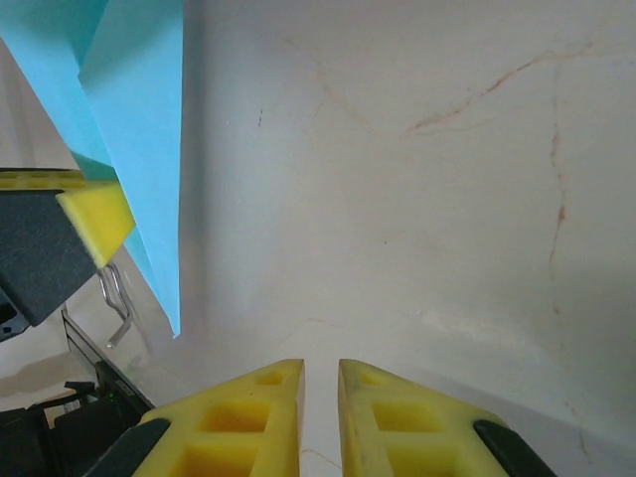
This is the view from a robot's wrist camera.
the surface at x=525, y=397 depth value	0.103 m
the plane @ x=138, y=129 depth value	0.163 m
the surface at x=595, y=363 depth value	0.090 m
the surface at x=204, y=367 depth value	0.256 m
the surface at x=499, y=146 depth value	0.096 m
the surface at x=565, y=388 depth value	0.096 m
